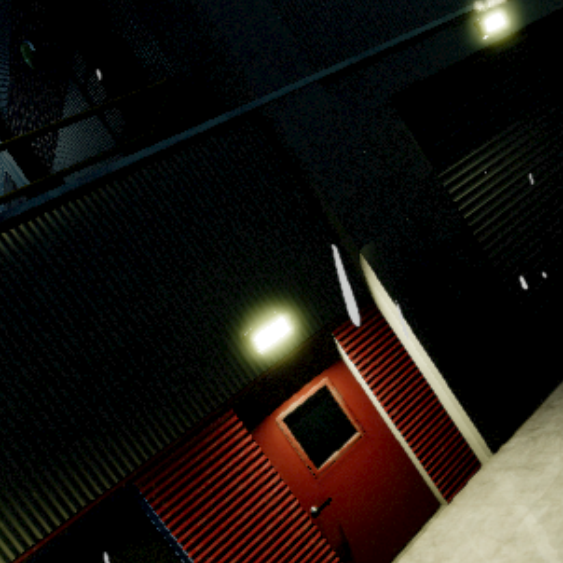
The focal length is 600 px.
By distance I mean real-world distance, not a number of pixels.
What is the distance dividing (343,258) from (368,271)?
339 mm

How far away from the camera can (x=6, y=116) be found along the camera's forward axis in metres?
13.6

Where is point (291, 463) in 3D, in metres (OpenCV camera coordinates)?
(0.12, 1.96, 6.09)

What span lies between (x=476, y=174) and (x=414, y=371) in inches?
141

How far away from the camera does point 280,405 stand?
6257 millimetres

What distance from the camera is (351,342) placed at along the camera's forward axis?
22.2 ft

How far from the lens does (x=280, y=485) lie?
584 centimetres

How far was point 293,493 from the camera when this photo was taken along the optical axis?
236 inches

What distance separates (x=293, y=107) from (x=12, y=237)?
134 inches

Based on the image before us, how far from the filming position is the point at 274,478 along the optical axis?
5841mm

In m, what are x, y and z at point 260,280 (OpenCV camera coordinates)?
(-0.21, 0.05, 6.53)

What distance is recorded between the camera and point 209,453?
223 inches

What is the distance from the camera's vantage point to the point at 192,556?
526 centimetres

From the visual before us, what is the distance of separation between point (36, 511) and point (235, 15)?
562 cm

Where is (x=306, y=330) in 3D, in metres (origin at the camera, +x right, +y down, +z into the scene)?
(0.29, 0.60, 6.57)

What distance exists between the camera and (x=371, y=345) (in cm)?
687
